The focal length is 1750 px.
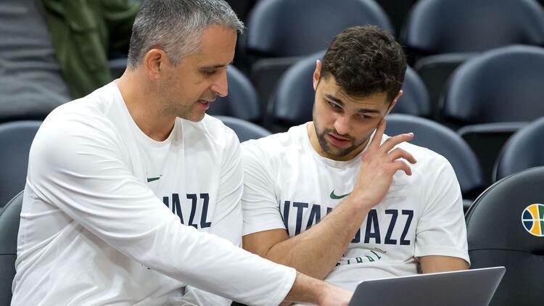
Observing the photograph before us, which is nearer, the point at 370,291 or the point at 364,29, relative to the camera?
the point at 370,291

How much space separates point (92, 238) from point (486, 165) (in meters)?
3.12

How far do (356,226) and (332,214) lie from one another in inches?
2.7

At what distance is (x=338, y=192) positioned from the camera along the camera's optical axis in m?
4.69

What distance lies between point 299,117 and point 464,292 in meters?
2.78

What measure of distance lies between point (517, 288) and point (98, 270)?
1.35 meters

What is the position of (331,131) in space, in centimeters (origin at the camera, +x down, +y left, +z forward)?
(-6, -16, 464)

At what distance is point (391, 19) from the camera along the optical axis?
9570 millimetres

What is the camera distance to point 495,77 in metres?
7.14

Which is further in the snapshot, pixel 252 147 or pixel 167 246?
pixel 252 147

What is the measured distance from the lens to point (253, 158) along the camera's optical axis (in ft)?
15.5

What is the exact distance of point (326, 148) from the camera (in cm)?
470

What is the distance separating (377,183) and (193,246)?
0.85 m

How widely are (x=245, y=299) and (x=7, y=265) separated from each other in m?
0.73

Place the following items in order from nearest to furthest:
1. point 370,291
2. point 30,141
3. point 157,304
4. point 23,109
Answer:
1. point 370,291
2. point 157,304
3. point 30,141
4. point 23,109

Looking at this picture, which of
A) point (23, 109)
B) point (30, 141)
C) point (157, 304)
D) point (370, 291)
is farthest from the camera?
point (23, 109)

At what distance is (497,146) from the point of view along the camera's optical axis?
675cm

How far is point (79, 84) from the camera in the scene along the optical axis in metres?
7.13

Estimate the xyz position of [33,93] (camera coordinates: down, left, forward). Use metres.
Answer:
(-0.23, 0.91, 6.71)

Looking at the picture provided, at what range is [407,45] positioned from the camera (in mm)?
8164

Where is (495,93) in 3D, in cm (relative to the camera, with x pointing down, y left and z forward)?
(-24, -91, 714)

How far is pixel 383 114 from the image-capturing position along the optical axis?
4.70 metres

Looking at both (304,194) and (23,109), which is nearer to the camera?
(304,194)
